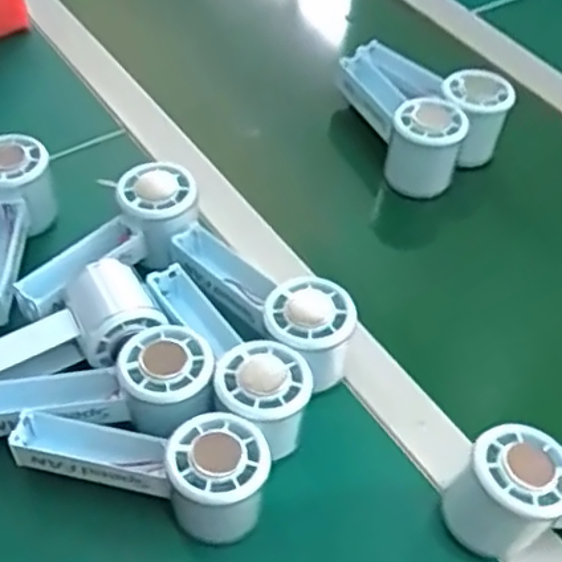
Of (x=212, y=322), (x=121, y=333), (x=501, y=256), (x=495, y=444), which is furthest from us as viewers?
(x=501, y=256)

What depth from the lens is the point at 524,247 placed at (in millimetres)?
1340

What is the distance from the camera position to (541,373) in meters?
1.44

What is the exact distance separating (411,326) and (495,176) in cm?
32.3

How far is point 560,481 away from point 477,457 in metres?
0.04

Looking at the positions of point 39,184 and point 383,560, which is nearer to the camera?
point 383,560

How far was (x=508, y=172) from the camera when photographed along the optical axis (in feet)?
4.12

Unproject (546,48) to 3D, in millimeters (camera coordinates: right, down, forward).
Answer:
(274, -237, 899)

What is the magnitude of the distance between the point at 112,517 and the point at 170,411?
0.254ft

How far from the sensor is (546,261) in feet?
4.41

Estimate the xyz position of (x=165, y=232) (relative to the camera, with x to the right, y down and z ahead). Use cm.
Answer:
(-8.4, -3.3, 57.9)

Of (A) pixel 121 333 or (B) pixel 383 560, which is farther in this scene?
(A) pixel 121 333

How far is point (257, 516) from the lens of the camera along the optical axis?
459 mm

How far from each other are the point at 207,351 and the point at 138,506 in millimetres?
103

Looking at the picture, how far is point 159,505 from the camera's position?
468 millimetres

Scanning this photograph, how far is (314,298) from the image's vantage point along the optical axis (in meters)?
0.52

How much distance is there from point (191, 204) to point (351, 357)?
6.37 inches

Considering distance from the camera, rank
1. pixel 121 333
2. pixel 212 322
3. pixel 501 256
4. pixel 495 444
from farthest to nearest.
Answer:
pixel 501 256
pixel 212 322
pixel 121 333
pixel 495 444

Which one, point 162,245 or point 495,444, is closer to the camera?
point 495,444

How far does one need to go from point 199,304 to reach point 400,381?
0.499ft

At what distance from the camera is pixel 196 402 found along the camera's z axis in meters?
0.46

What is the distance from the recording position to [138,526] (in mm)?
464

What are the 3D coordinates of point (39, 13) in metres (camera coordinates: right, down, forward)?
(-0.242, -0.263, 0.824)
